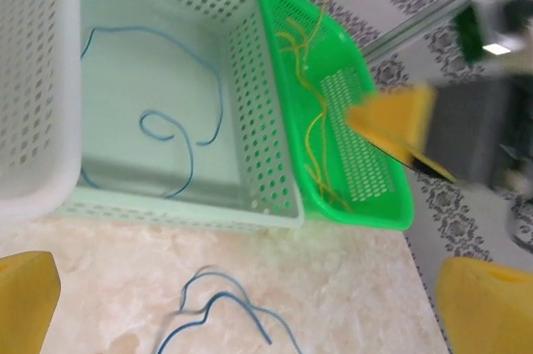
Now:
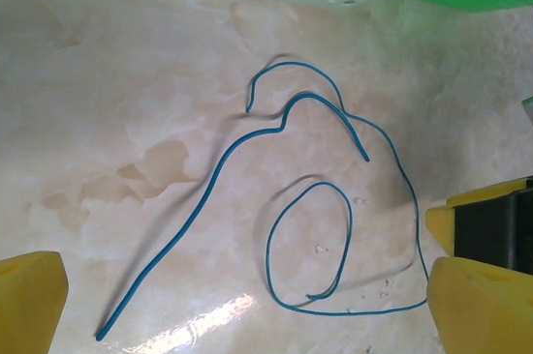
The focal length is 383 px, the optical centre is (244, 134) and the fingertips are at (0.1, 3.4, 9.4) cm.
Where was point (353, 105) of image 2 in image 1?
[257, 300]
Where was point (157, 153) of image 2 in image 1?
[118, 343]
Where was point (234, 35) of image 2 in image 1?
[173, 256]
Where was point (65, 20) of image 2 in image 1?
[71, 255]
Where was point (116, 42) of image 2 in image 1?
[99, 266]
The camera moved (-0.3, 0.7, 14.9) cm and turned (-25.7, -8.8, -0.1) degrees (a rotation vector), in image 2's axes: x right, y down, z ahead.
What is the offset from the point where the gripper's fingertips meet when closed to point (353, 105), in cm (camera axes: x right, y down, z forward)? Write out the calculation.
Match in image 1: (257, 300)
Lens distortion: small
With the camera's turn undone = (257, 300) rotated by (25.7, 8.8, 0.1) degrees = (314, 120)
Parallax in x = 314 - 353 = -39 px
Pixels from centre = 314 - 244 = 70 px
Depth = (focal length * move right - pixels from centre * move ahead) / parallax = (383 * (-0.3) - 70 * 14.9) / (-39) = (-114.9 - 1043) / (-39) = -1157.9 / (-39) = 29.7 cm
Right of the camera = (x - centre x) * depth / focal length = (353 - 244) * 29.7 / 383 = 8.5 cm
Down from the camera = (y - centre y) * depth / focal length = (105 - 134) * 29.7 / 383 = -2.2 cm
From the fingertips = (right, down, depth) - fingertips = (8.5, -2.2, 29.7) - (0.1, 3.4, 9.4) = (8.4, -5.6, 20.3) cm
Is that point where the fingertips would close? no
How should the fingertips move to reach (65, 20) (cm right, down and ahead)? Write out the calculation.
Match in image 1: (71, 255)
Lens distortion: small
With the camera's turn undone = (71, 255) rotated by (25.7, 8.8, 0.1) degrees = (143, 77)
Parallax in x = 143 - 65 = 78 px
Pixels from centre = 143 - 244 = -101 px
Depth = (focal length * move right - pixels from centre * move ahead) / parallax = (383 * (-0.3) - (-101) * 14.9) / 78 = (-114.9 - (-1504.9)) / 78 = 1390 / 78 = 17.8 cm
Right of the camera = (x - centre x) * depth / focal length = (65 - 244) * 17.8 / 383 = -8.3 cm
Down from the camera = (y - centre y) * depth / focal length = (20 - 134) * 17.8 / 383 = -5.3 cm
From the fingertips = (right, down, depth) - fingertips = (-8.3, -5.3, 17.8) - (0.1, 3.4, 9.4) = (-8.4, -8.7, 8.4) cm
Is that point where the fingertips would close? no
